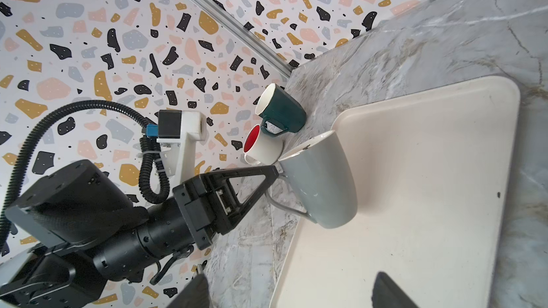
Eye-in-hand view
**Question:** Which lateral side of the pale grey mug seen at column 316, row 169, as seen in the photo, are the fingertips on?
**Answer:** Left.

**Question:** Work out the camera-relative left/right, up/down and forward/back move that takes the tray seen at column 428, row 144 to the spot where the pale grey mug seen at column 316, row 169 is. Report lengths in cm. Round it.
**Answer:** 15 centimetres left / 3 centimetres down / 3 centimetres back.

